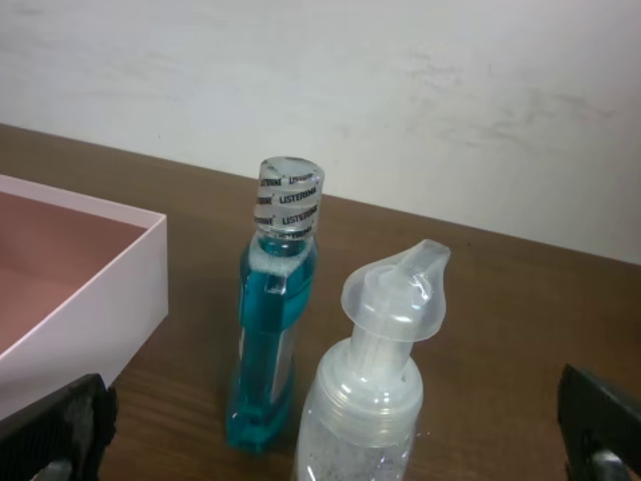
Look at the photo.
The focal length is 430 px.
Prompt: Does a leftward nudge carry the box at <63, 307> toward the centre or away from the centre of the image?
Response: Away from the centre.

Prompt: If the camera had to face the box at <63, 307> squarely, which way would it rotate, left or right?
Response: Left.

